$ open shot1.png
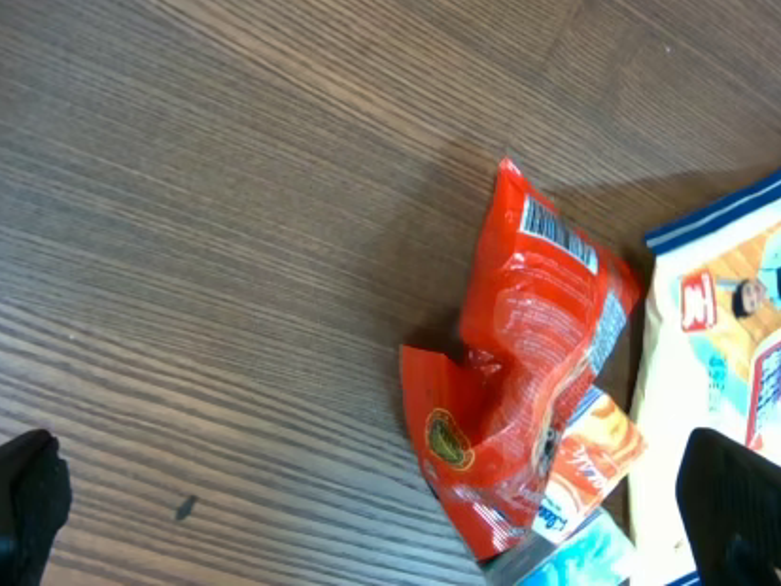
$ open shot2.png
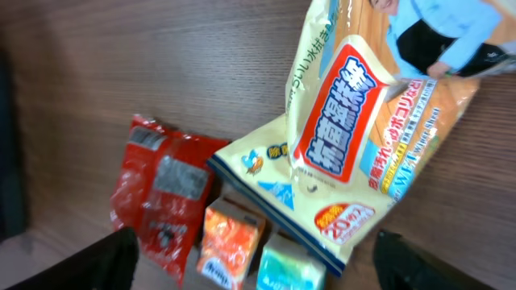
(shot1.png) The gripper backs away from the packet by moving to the left.
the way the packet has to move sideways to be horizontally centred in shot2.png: right.
